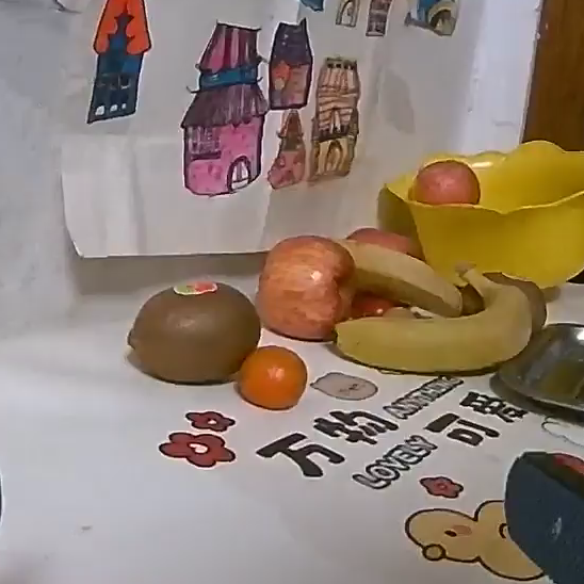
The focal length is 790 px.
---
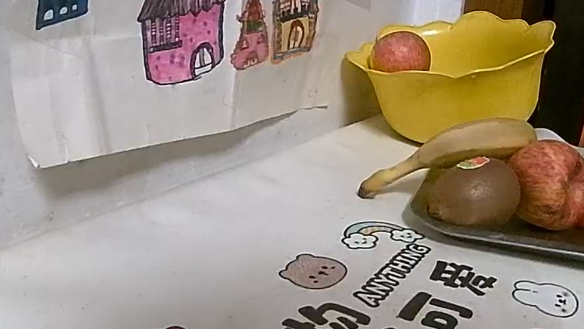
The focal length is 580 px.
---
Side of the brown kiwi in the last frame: right.
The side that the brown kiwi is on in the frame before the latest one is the left.
